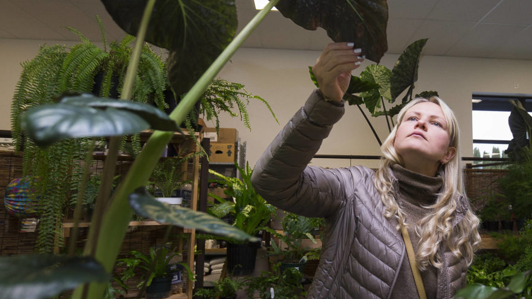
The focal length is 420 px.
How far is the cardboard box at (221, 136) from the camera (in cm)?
482.4
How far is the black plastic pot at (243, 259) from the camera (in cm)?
260.7
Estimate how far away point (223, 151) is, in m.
4.711
